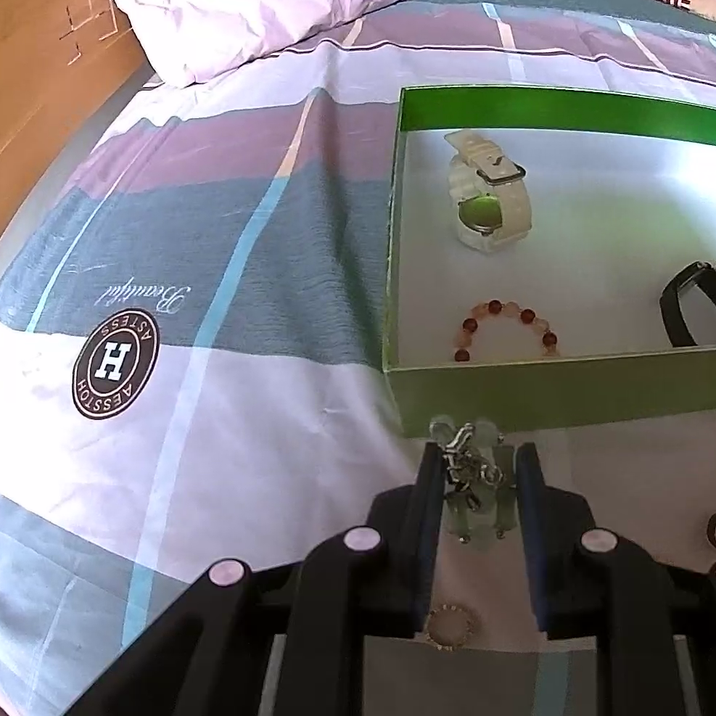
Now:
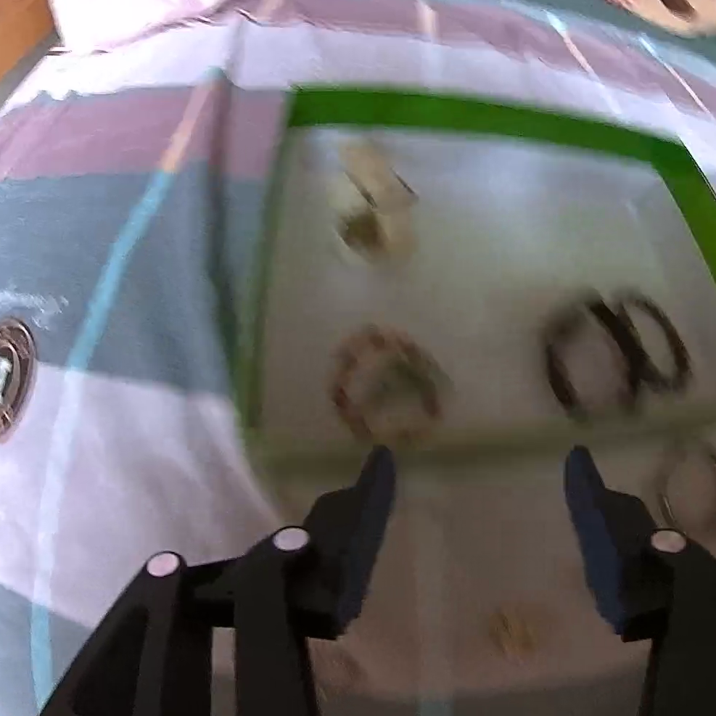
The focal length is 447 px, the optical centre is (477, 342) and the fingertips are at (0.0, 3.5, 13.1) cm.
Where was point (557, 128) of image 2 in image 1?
[640, 115]
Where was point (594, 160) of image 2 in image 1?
[681, 147]
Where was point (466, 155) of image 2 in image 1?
[564, 148]
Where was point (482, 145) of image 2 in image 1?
[577, 139]
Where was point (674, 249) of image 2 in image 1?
out of view
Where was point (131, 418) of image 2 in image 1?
[259, 384]
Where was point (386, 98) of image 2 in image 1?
[484, 96]
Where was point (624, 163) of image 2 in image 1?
[710, 148]
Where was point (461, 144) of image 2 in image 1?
[557, 139]
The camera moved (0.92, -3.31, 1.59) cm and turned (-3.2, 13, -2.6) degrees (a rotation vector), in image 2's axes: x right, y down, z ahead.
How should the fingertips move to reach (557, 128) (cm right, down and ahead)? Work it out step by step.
Same point in image 1: (640, 115)
Lens distortion: too large to triangulate
Estimated depth: about 26.8 cm
Right of the camera: about 5.3 cm
Down from the camera: about -14.1 cm
Offset = (right, down, depth) - fingertips = (5.3, -14.1, 26.8) - (0.0, 3.5, 13.1) = (5.3, -17.6, 13.7) cm
Between the fingers? no
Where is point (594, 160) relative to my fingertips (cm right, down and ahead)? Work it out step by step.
Same point in image 1: (681, 147)
Lens distortion: too large to triangulate
Estimated depth: about 29.6 cm
Right of the camera: about 8.5 cm
Down from the camera: about -13.1 cm
Offset = (right, down, depth) - fingertips = (8.5, -13.1, 29.6) - (0.0, 3.5, 13.1) = (8.5, -16.6, 16.5) cm
Between the fingers? no
